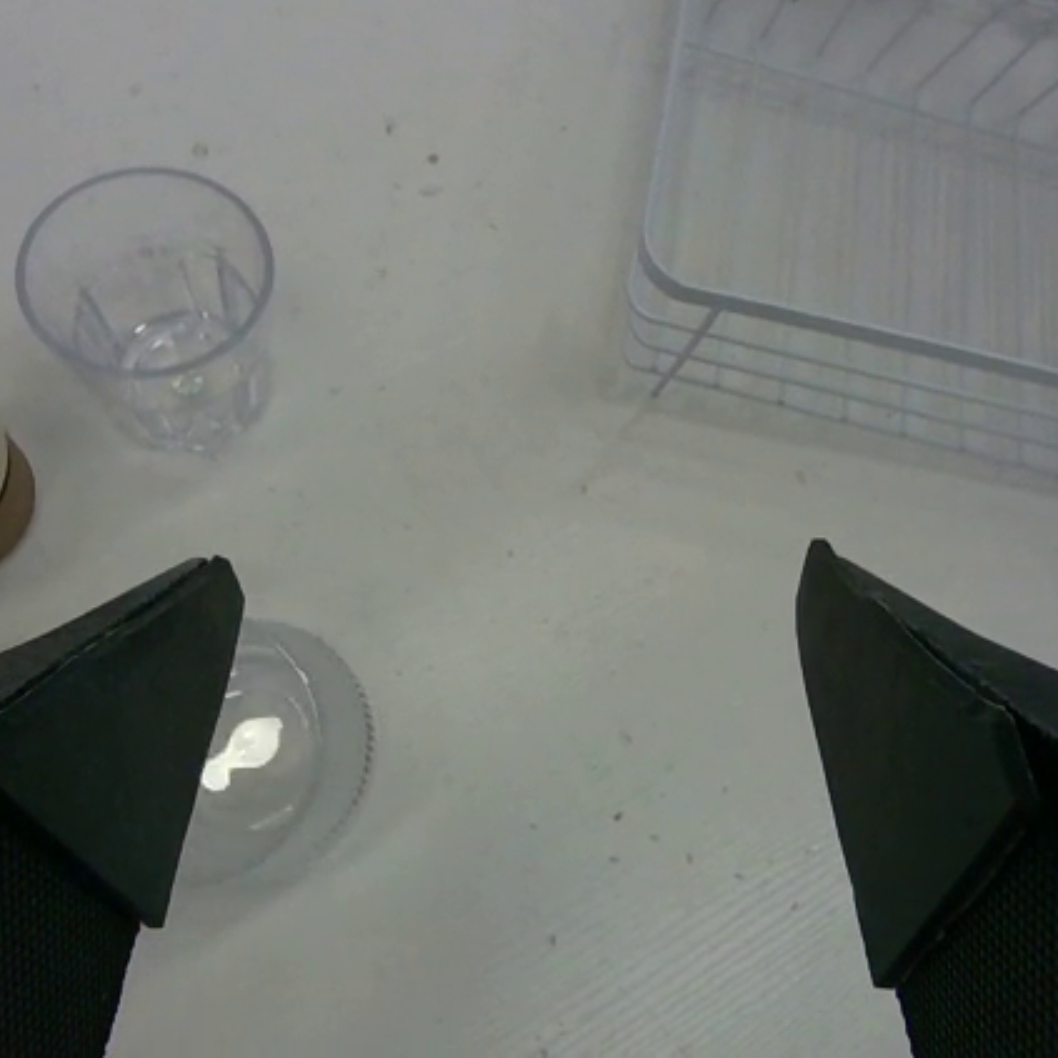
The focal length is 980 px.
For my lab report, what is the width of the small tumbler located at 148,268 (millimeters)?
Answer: Something like 101 mm.
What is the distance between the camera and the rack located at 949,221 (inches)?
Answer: 20 in, roughly.
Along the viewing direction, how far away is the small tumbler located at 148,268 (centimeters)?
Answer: The camera is 38 cm from the small tumbler located at 148,268.
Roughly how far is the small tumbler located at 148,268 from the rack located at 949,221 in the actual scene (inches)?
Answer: Approximately 16 in.
